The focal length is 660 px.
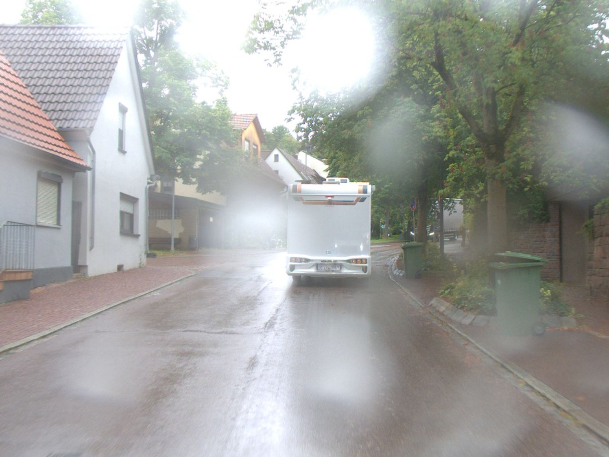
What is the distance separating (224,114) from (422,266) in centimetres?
1735

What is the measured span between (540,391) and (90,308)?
8444 mm

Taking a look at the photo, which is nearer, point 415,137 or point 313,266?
point 313,266

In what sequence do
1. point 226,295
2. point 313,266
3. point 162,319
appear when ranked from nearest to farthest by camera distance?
1. point 162,319
2. point 226,295
3. point 313,266

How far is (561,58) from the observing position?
1013cm

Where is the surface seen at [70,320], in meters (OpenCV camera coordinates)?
(-3.75, 1.41, 10.74)

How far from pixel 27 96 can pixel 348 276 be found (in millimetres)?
9135

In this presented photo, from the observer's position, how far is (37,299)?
1296 cm

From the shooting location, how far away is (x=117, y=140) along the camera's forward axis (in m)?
19.8

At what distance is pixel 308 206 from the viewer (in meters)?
16.9

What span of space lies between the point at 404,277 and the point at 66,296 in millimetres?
10359

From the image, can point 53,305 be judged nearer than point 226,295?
Yes

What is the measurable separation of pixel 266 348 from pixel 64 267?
364 inches

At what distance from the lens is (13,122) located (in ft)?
47.1

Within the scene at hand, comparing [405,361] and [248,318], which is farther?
[248,318]

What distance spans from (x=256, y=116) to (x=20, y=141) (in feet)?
115

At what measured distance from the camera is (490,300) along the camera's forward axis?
10.5 metres

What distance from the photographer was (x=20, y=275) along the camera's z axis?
12400 millimetres

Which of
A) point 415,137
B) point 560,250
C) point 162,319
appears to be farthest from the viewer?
point 560,250

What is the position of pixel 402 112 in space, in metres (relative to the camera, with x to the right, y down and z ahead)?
(2.65, -2.99, 17.63)

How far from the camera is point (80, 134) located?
57.3 feet

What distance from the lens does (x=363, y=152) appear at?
2460 cm

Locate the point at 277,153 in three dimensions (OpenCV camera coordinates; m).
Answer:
(-2.72, -7.31, 67.62)
